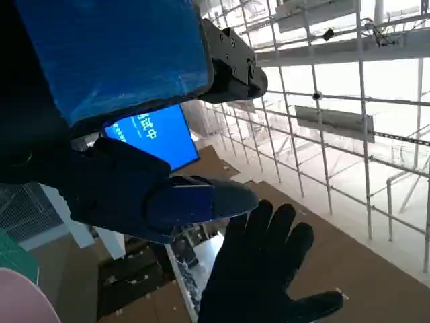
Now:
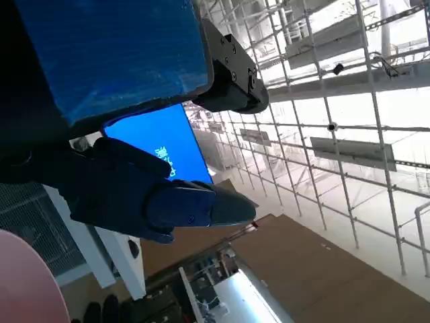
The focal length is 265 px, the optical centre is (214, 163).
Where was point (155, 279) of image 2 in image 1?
[135, 240]
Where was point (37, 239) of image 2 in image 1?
[11, 199]
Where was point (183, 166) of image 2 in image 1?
[164, 128]
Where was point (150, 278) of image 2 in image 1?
[131, 239]
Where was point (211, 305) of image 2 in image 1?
[191, 265]
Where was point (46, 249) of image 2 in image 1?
[21, 210]
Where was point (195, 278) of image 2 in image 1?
[175, 240]
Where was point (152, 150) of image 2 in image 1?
hidden
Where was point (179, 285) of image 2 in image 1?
[160, 246]
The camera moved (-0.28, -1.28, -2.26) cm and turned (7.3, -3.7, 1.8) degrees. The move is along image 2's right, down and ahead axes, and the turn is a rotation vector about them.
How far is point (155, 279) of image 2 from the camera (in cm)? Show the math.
In image 1: (135, 240)
Lens distortion: small
Corrected for the turn = (135, 240) rotated by (-7.3, 3.7, -1.8) degrees = (153, 279)
Shift in x = 153 - 155 = -2 px, too small to triangulate
Estimated depth ≈ 321.9 cm
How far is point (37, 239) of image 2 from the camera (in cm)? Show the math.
In image 1: (11, 199)
Lens distortion: small
Corrected for the turn = (11, 199) rotated by (-7.3, 3.7, -1.8) degrees = (34, 238)
Shift in x = 34 - 37 = -3 px, too small to triangulate
Estimated depth ≈ 120.2 cm
